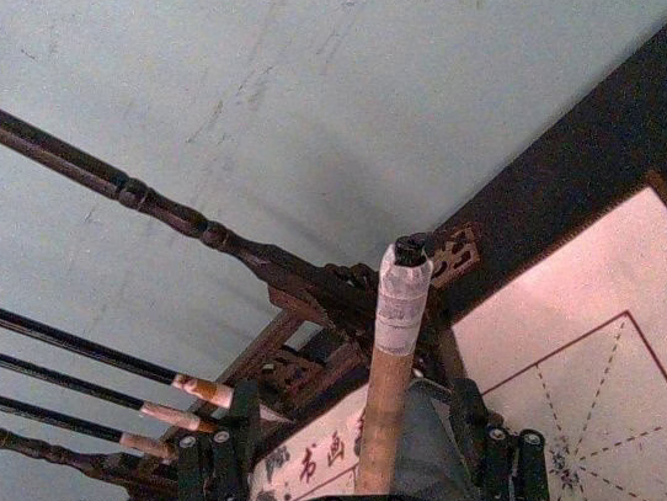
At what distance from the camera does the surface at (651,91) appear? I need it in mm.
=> Estimated at 258 mm.
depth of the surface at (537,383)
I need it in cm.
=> It's 24.0 cm away.
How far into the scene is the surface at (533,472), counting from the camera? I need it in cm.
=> Estimated at 12.8 cm.
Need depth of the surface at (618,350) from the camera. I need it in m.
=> Roughly 0.212 m.
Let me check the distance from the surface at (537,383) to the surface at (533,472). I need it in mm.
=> It's about 121 mm.
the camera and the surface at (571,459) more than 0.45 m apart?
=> No
